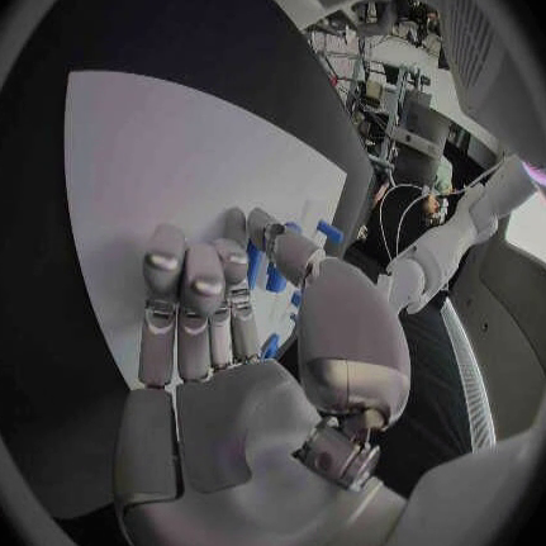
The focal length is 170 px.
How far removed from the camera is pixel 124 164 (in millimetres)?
56

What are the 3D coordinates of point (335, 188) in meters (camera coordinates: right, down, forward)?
(0.114, -0.122, 0.282)

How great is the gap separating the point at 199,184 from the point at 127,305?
8.3 centimetres

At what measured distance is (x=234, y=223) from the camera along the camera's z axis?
0.14m

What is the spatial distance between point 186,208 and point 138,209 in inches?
1.22

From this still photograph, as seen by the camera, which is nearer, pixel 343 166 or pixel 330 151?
pixel 330 151

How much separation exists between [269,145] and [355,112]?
1.39 m

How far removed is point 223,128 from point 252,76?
3.9 centimetres

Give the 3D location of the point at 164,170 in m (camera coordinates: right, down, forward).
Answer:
(-0.060, -0.045, 0.074)

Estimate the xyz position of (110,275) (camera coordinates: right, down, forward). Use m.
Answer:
(-0.096, 0.003, 0.072)

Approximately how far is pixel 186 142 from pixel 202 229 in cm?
5.0

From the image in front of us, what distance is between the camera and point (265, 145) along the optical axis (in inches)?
4.78

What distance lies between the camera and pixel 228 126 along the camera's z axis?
0.298ft

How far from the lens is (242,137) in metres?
0.10

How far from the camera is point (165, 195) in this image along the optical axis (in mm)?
82

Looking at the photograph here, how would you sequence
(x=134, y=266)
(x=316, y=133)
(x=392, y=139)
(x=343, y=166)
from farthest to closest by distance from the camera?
1. (x=392, y=139)
2. (x=343, y=166)
3. (x=316, y=133)
4. (x=134, y=266)

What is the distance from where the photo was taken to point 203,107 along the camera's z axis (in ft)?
0.24

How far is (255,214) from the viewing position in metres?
0.13

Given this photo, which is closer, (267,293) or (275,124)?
(275,124)

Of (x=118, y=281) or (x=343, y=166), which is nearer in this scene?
(x=118, y=281)

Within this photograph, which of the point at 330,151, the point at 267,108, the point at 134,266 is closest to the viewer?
the point at 134,266

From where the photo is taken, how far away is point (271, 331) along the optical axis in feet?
1.09

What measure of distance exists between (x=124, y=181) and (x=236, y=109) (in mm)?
77
